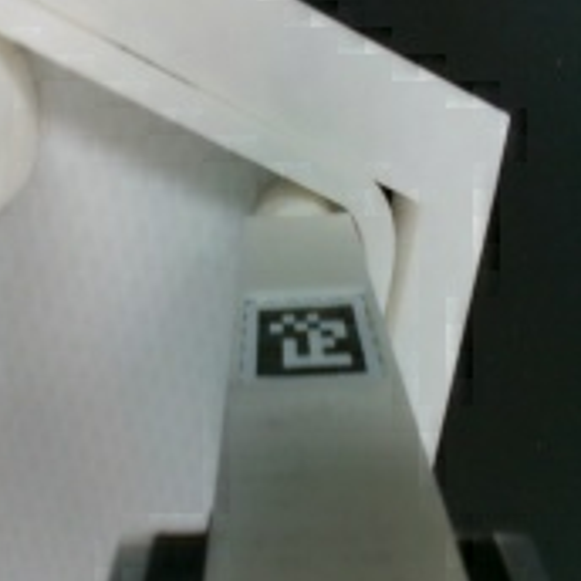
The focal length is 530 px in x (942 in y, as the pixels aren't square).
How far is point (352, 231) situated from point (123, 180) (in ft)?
0.254

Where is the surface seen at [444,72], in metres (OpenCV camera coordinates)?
(0.050, -0.040, 0.176)

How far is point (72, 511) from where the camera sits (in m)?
0.195

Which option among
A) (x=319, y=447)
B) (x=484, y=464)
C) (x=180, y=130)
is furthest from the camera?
(x=484, y=464)

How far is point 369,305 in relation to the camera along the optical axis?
106 millimetres

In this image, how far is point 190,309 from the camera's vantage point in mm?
185

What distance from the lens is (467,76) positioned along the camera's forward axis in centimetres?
17.7

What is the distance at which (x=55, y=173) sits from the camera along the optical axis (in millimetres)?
175

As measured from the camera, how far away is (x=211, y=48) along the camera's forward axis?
144 millimetres

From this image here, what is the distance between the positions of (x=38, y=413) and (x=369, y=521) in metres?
0.156

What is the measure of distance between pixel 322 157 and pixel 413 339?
42 millimetres

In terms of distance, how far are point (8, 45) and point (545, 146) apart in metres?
0.171

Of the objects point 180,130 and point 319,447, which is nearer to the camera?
point 319,447

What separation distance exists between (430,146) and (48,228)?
12.4 cm

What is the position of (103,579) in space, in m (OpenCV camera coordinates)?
(-0.070, 0.061, 0.200)

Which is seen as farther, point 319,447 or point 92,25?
point 92,25

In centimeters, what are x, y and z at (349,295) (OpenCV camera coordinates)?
(1.2, 0.1, 10.9)

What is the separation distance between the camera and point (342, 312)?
4.10 inches

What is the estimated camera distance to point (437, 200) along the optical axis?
15.5 centimetres

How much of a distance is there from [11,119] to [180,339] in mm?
65

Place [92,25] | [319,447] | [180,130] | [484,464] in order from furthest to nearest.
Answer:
[484,464], [180,130], [92,25], [319,447]

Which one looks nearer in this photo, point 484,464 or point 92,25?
point 92,25

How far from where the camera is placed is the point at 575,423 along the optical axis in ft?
0.653
